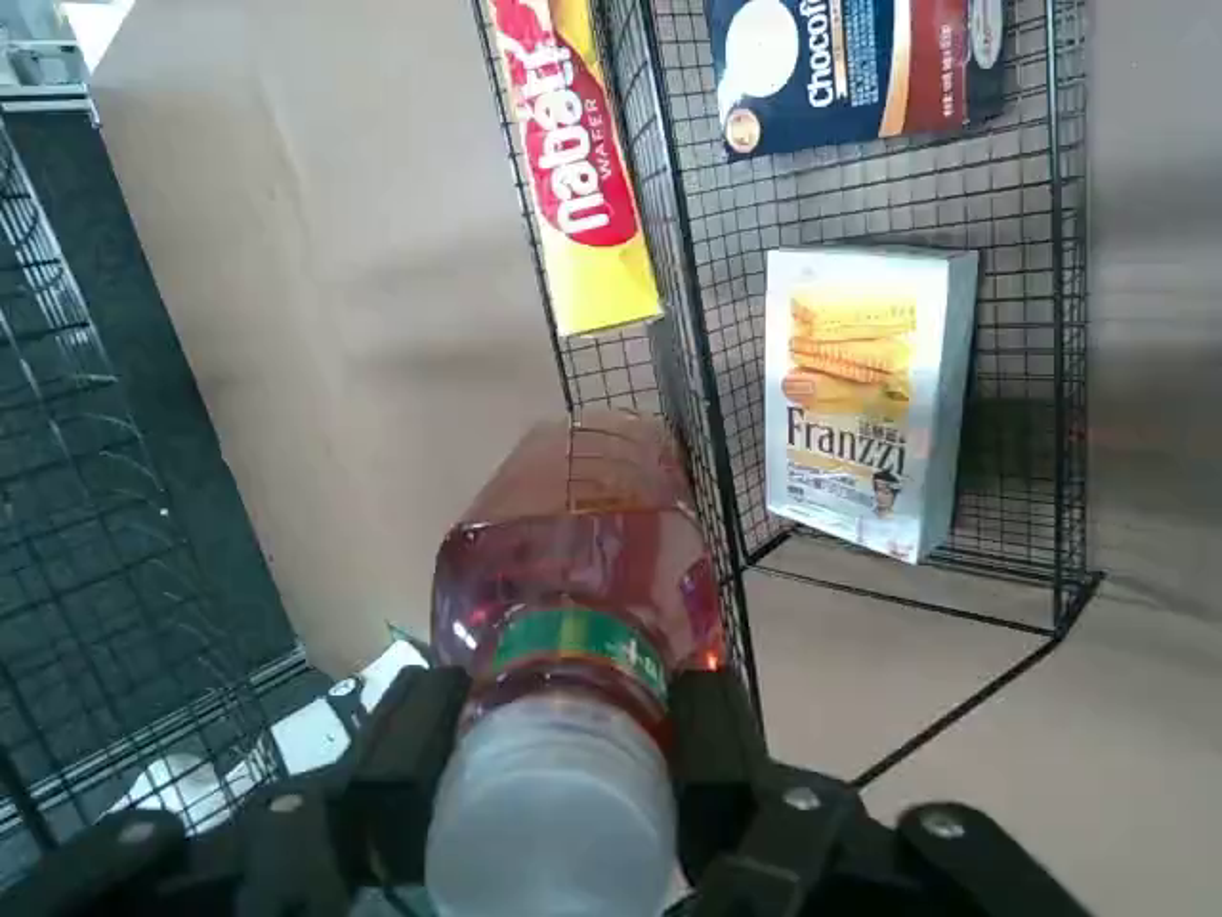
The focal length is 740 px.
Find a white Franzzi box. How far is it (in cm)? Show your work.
Pixel: (863, 392)
Edge pixels: (860, 545), (872, 249)
Size in pixels = sqrt((872 - 860)**2 + (545 - 249)**2) = 296 px
Physical size ~ 15.8 cm
Distance from the camera = focal length * physical size / size in pixels = 740 * 15.8 / 296 = 39.5 cm
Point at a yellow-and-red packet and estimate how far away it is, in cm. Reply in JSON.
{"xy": [573, 163], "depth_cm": 23.1}
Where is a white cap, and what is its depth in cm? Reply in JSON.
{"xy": [554, 814], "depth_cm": 10.0}
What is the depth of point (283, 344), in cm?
106.3
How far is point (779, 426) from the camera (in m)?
0.423
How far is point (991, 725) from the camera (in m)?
0.446
